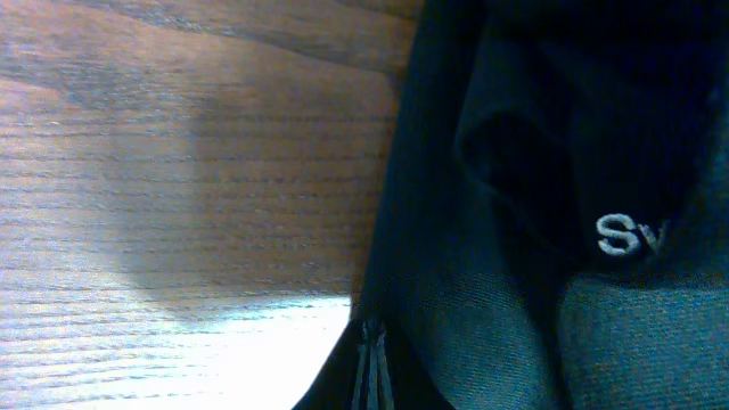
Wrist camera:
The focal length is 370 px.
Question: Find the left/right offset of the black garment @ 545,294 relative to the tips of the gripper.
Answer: right by 0.058m

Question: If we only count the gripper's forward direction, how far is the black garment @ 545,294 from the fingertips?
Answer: 0.024m

